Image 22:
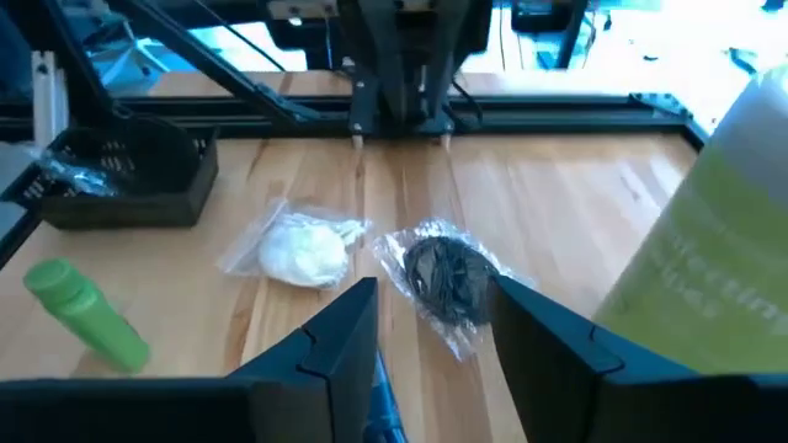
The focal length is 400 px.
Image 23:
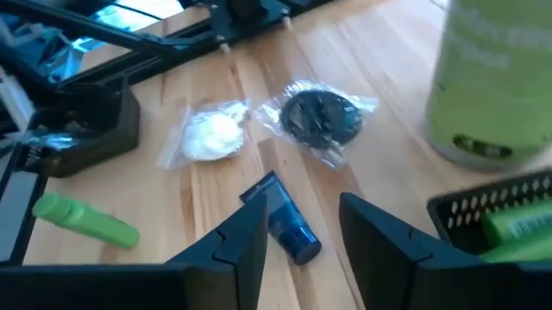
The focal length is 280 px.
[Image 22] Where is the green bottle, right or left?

left

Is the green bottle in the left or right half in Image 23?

left

